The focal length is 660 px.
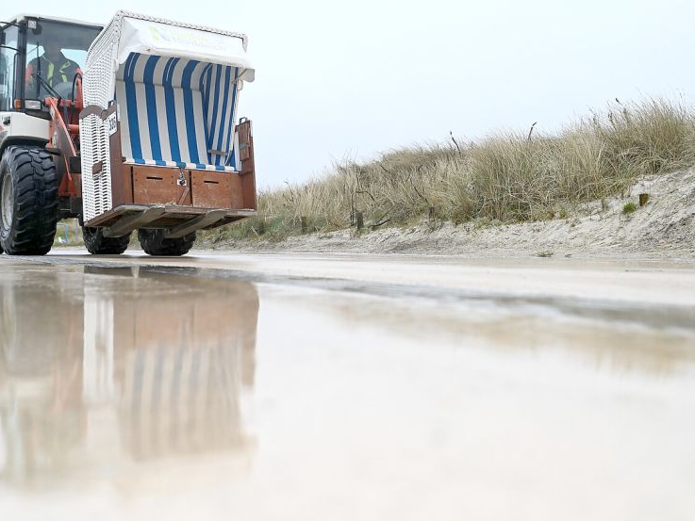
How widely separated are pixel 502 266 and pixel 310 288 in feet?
5.69

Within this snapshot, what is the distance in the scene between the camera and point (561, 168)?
7.39m

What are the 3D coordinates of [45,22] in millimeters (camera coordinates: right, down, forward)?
(-3207, -2540, 7131)

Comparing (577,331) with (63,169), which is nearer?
(577,331)

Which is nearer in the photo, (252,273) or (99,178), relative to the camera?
(252,273)

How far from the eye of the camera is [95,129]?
572 cm

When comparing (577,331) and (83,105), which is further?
(83,105)

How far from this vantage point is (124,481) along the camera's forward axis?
366 millimetres

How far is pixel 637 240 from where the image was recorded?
19.3 feet

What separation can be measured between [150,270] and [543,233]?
199 inches

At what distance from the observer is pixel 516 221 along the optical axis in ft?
24.2

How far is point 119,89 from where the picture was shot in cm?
607

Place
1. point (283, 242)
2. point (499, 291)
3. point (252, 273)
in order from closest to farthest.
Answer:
point (499, 291) → point (252, 273) → point (283, 242)

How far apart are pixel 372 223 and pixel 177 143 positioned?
3.85 metres

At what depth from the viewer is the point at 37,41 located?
23.1ft

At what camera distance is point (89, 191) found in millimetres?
5816

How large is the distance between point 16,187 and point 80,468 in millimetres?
5964

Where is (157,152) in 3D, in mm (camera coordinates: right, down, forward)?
(-1754, -1006, 6178)

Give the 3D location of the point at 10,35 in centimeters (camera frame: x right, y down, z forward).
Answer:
(-359, -240, 716)

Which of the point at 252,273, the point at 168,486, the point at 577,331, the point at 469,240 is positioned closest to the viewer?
the point at 168,486

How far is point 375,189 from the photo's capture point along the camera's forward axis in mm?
10334

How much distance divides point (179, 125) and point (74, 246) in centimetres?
1036

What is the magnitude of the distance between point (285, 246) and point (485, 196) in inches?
139
